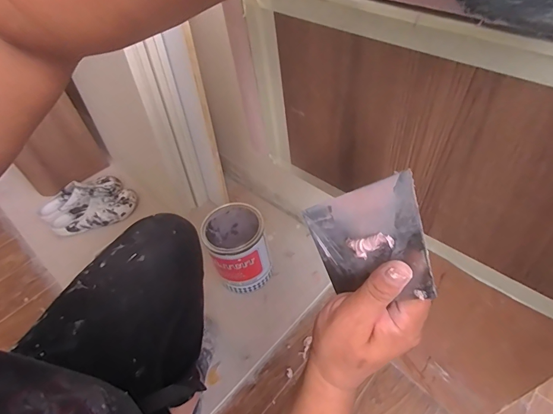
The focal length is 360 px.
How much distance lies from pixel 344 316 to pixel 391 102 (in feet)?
0.59

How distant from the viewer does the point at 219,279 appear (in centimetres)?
104.7

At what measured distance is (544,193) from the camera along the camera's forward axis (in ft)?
0.83

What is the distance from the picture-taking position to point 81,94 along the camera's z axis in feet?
4.14

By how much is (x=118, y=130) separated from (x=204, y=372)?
0.98m

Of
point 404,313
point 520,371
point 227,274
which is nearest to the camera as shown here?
point 404,313

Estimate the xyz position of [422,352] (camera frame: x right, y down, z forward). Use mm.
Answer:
(301, 300, 730)

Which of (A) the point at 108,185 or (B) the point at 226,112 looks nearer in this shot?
(B) the point at 226,112

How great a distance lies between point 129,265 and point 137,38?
1.400 feet

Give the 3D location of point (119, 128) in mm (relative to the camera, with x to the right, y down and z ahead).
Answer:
(-588, -297, 1402)

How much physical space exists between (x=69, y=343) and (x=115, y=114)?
1.04m

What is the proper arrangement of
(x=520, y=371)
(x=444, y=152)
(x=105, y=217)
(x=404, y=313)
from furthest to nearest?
(x=105, y=217) → (x=520, y=371) → (x=444, y=152) → (x=404, y=313)

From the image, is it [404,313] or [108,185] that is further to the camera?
[108,185]

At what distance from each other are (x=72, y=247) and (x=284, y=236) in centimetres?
70.2

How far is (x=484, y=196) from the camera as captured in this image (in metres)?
0.29

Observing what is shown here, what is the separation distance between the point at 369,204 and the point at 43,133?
51.11 inches

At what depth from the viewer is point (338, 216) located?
303mm

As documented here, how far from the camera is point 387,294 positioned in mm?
256

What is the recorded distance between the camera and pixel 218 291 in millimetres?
1026

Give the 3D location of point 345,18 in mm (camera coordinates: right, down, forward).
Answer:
(56, -150, 284)

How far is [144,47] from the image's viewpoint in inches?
34.32

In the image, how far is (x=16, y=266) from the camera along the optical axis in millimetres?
1212

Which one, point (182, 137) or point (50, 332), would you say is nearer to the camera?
point (50, 332)
